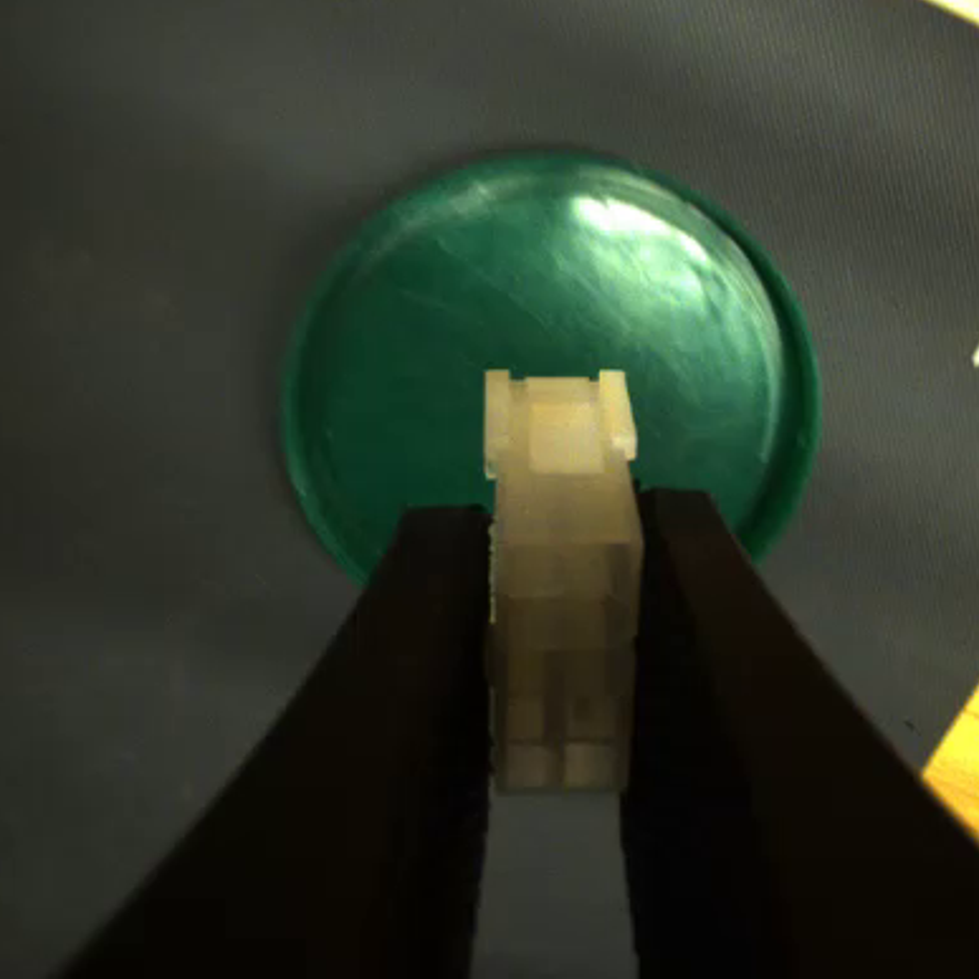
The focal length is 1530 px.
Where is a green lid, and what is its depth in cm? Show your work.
Pixel: (535, 264)
Endpoints: (284, 375), (811, 345)
Size in the image = sqrt((811 - 284)**2 + (375 - 345)**2) = 528 px
Actual size ~ 7.5 cm
Distance from the camera = focal length * actual size / size in the image = 1530 * 7.5 / 528 = 21.7 cm
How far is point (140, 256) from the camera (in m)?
0.213
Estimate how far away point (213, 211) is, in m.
0.211
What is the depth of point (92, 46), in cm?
20.4
